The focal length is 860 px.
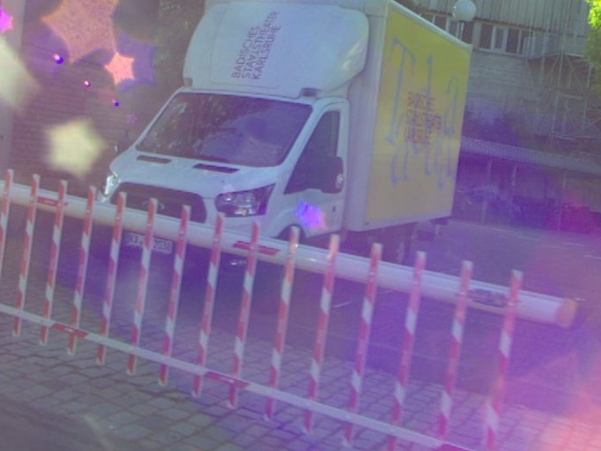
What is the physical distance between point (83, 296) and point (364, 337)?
2.71 metres

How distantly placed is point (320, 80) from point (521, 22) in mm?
41255

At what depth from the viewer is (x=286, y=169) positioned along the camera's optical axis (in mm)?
8318

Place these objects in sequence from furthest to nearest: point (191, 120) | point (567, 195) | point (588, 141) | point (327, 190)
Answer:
point (588, 141)
point (567, 195)
point (191, 120)
point (327, 190)

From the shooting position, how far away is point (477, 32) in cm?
4744

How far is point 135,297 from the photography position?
8395 millimetres

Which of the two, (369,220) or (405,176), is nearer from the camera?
(369,220)

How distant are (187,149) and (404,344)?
9.32 ft

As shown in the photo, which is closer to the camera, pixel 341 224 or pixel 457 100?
pixel 341 224

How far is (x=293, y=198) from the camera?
839 centimetres

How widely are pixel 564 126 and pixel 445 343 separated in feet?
134

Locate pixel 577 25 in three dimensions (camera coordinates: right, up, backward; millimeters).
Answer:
(14074, 10033, -46461)

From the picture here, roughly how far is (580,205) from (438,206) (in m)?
28.7

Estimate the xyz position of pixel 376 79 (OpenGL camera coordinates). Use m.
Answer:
(0.81, 1.54, -9.60)

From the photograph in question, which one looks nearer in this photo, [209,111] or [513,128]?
[209,111]

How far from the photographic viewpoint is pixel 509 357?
26.4 feet

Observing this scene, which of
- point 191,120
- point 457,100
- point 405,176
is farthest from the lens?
point 457,100

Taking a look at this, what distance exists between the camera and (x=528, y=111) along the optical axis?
159 feet

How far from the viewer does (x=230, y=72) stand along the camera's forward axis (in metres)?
9.32

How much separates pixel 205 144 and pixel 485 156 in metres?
21.4

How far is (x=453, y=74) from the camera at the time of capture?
12.7 metres

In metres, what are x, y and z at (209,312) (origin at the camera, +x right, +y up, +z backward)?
(-0.88, -0.78, -8.14)

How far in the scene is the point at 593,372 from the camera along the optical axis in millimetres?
7971
